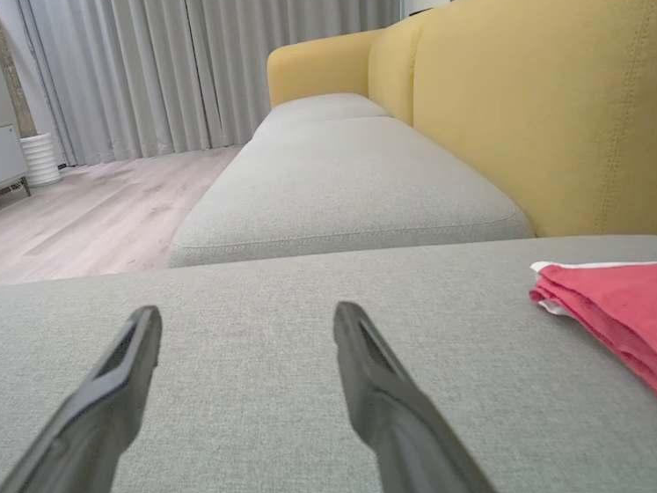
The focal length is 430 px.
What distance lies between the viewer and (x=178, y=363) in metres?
0.287

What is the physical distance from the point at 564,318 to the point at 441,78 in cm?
103.1

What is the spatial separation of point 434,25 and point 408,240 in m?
0.935

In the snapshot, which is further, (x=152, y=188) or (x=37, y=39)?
(x=37, y=39)

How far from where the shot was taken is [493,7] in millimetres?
919

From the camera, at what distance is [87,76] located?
338.3 cm

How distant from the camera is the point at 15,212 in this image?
2304mm

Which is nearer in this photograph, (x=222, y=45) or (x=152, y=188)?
(x=152, y=188)

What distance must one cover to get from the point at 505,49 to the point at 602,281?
64.6 centimetres

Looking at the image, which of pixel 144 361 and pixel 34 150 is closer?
pixel 144 361

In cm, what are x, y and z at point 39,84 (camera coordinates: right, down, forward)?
(-241.8, -138.5, 335.8)

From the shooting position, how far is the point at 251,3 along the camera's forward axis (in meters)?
3.320

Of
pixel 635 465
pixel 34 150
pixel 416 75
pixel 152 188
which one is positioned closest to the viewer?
pixel 635 465

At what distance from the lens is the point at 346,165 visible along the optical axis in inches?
34.58

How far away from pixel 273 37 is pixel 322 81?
95.4 cm

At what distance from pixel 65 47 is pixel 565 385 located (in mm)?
4156

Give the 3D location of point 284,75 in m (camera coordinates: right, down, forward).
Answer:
(-0.282, -1.063, 2.789)

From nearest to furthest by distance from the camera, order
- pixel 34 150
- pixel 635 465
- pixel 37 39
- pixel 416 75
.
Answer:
pixel 635 465
pixel 416 75
pixel 34 150
pixel 37 39

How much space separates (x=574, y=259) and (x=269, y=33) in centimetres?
345.1

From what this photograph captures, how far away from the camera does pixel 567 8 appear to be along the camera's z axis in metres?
0.650

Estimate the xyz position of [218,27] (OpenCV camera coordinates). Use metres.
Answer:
(-0.845, -1.679, 3.357)

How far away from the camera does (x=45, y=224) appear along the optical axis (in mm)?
2001

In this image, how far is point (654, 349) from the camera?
251mm
